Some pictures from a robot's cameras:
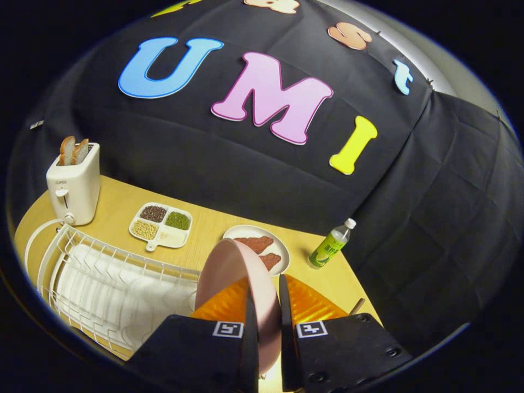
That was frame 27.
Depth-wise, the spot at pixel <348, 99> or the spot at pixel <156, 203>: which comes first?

spot at pixel <156, 203>

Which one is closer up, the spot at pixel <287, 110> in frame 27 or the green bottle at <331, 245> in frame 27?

green bottle at <331, 245> in frame 27

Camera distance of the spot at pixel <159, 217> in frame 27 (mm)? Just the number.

422

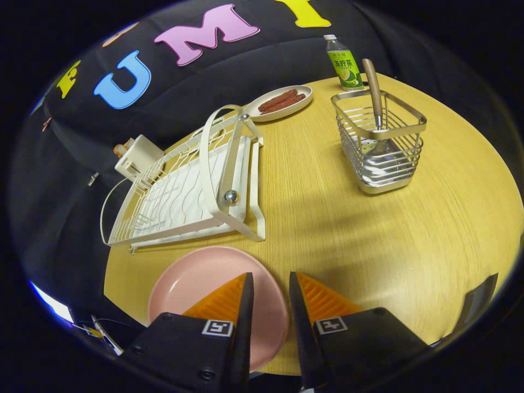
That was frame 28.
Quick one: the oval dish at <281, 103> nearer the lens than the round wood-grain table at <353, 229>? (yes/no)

No

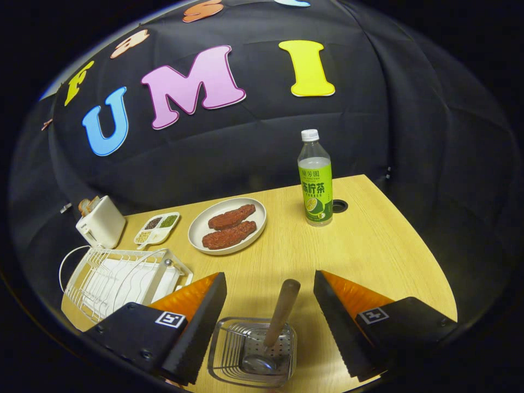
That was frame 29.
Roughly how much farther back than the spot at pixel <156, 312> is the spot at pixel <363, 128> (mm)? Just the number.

487

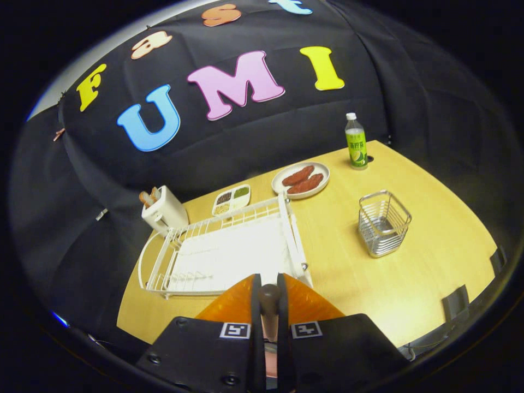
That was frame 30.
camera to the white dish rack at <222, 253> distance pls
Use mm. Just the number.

436

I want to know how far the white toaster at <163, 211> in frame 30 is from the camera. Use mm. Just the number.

532

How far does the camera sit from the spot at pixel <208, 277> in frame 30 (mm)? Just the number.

386

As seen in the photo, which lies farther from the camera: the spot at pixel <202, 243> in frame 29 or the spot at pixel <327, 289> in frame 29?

spot at pixel <202, 243> in frame 29

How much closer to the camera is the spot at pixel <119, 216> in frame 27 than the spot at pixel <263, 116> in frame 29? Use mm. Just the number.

167

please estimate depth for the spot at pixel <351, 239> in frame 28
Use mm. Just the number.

161

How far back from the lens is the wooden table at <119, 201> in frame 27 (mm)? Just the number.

406

